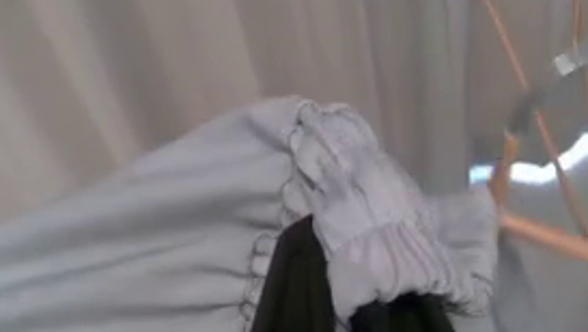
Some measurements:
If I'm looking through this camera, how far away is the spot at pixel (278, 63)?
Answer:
1237 millimetres
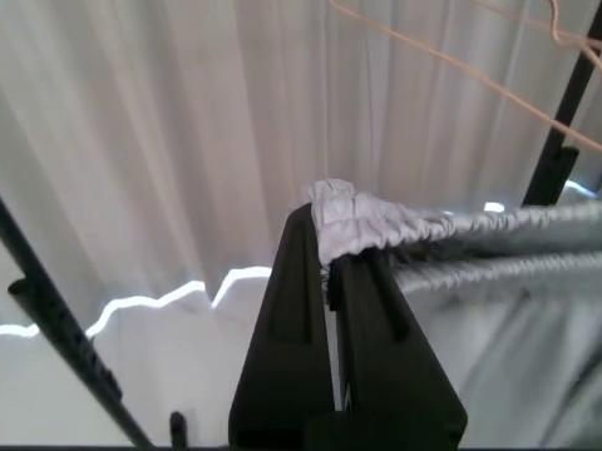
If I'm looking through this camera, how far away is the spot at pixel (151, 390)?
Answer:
1129 millimetres
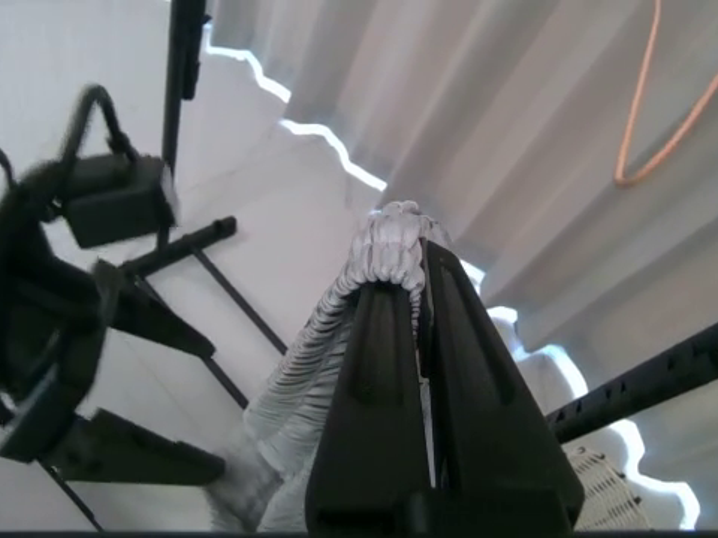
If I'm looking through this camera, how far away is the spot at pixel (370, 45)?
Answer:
1258 millimetres
